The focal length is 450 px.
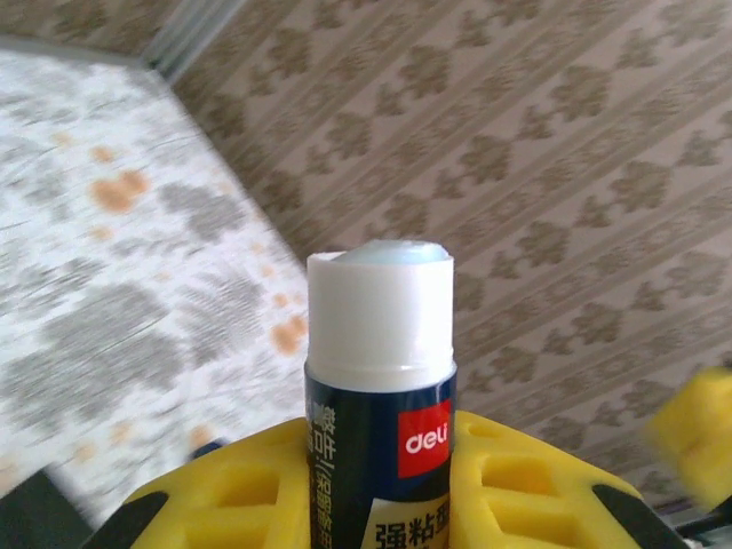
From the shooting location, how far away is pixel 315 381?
6.7cm

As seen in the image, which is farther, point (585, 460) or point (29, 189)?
point (585, 460)

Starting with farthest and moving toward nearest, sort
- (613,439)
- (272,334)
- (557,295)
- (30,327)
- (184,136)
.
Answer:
(613,439) → (557,295) → (184,136) → (272,334) → (30,327)

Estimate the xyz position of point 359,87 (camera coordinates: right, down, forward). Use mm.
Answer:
(-14, -259, 613)

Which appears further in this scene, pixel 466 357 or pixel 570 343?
pixel 466 357

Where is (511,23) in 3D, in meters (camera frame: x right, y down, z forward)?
(0.175, -0.310, 0.543)

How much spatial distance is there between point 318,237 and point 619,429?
546 mm

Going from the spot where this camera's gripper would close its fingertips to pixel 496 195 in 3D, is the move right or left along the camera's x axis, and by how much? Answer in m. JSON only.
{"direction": "right", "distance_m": 0.172}

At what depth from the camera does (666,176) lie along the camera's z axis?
55.3 centimetres

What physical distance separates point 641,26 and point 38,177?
65.0 cm

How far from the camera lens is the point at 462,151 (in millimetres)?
605

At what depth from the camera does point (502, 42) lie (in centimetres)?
55.2

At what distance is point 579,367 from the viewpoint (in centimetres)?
65.7

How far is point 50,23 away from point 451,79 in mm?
473

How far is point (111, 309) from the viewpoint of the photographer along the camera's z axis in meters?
0.374

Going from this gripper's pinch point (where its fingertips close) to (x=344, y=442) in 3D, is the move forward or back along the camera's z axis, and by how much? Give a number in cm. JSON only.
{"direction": "back", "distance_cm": 2.9}

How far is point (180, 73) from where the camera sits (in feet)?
2.208

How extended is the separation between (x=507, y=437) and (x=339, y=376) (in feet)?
0.114

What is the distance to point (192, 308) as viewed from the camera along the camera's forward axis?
1.466 ft

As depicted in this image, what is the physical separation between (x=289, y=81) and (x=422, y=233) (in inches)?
11.43

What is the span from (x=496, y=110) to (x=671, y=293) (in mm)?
340

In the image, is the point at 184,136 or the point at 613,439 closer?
the point at 184,136

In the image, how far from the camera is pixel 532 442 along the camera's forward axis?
0.251 ft

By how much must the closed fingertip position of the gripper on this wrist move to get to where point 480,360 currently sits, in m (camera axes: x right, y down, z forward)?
(0.171, 0.099, 0.599)

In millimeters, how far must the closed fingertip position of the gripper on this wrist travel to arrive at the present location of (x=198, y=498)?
39

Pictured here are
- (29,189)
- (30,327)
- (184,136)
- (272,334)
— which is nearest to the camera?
(30,327)

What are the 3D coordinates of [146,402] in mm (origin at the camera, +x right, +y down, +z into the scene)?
(-179, 102, 356)
